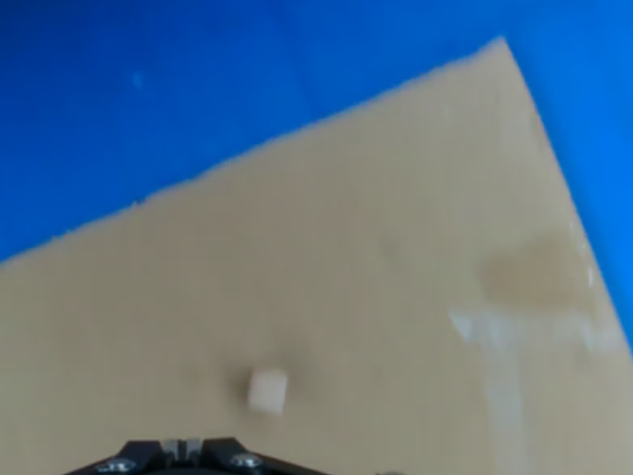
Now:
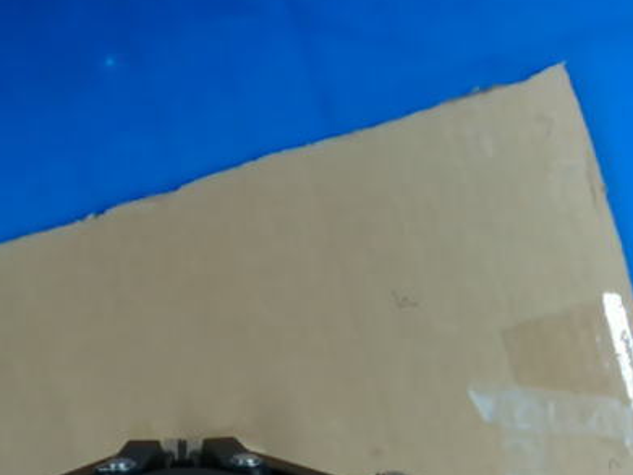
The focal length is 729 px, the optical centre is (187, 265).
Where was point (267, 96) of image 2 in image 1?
[266, 90]
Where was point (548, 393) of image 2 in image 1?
[517, 310]
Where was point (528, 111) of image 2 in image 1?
[479, 82]
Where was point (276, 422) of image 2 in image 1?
[294, 351]
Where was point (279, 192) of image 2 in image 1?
[281, 165]
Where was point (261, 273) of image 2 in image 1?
[272, 231]
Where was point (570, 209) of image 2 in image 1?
[522, 159]
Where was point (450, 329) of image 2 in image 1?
[431, 265]
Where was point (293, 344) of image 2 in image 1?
[303, 287]
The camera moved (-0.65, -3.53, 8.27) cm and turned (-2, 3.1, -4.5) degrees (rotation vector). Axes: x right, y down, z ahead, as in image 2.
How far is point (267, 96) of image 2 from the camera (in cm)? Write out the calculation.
Same point in image 1: (266, 90)
Lens distortion: small
Without the rotation = (266, 90) rotated by (2, -3.1, 4.5) degrees = (241, 69)
Disparity in y = 69 - 96 = -27 px
Pixels from centre = 69 - 265 = -196 px
Depth = (focal length * move down - pixels from centre * move ahead) / disparity = (729 * (-3.53) - (-196) * 8.27) / (-27) = (-2573.37 - (-1620.92)) / (-27) = -952.45 / (-27) = 35.3 cm
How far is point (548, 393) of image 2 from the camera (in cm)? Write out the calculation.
Same point in image 1: (517, 310)
Lens distortion: small
Without the rotation = (517, 310) rotated by (2, -3.1, 4.5) degrees = (467, 307)
Disparity in y = 307 - 393 = -86 px
Pixels from centre = 307 - 265 = 42 px
Depth = (focal length * move down - pixels from centre * move ahead) / disparity = (729 * (-3.53) - 42 * 8.27) / (-86) = (-2573.37 - 347.34) / (-86) = -2920.71 / (-86) = 34.0 cm
